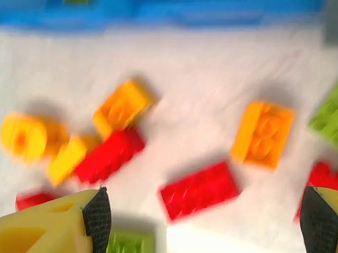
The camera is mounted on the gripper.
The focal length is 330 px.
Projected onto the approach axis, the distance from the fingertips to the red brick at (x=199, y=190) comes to 0.133 meters.
